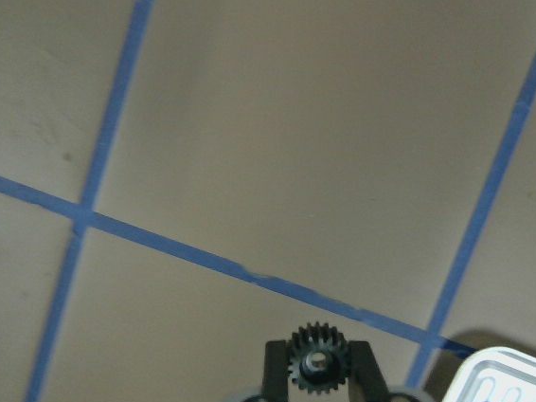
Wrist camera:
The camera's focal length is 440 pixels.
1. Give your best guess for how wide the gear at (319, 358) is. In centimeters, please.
About 1.9 cm, judging by the image.
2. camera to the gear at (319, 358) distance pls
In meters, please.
I'd say 0.148 m.
